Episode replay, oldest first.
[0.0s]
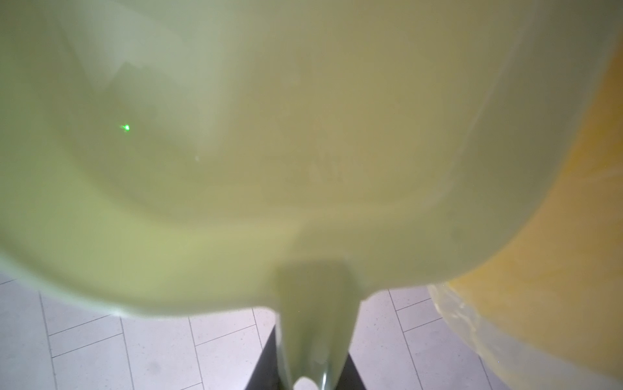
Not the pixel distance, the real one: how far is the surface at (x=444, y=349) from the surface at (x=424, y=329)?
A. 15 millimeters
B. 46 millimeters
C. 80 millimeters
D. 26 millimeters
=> B
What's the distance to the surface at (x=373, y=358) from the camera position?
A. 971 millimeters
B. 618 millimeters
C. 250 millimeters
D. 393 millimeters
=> D
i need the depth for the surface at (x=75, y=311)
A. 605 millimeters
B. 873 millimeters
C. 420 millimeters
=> C
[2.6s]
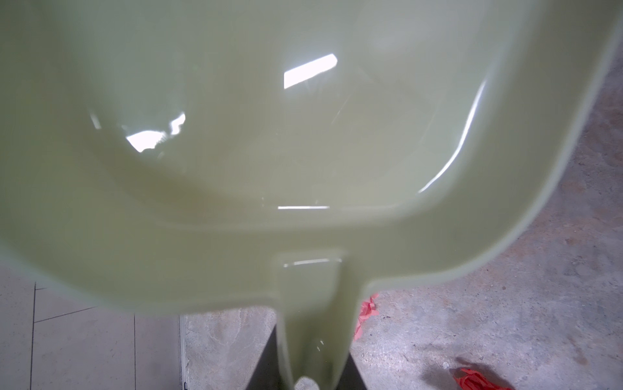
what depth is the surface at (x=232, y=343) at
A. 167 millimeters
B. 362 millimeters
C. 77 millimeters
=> B
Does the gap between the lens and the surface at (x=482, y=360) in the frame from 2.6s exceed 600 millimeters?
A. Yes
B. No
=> B
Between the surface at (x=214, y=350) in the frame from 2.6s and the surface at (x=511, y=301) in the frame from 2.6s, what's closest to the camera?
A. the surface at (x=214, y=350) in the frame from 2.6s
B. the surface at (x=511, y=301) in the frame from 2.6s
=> B
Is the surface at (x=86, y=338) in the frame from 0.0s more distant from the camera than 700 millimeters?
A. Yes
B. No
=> B
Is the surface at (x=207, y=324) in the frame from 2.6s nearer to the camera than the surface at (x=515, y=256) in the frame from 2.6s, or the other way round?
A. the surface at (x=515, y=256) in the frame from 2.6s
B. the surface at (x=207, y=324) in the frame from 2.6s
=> A
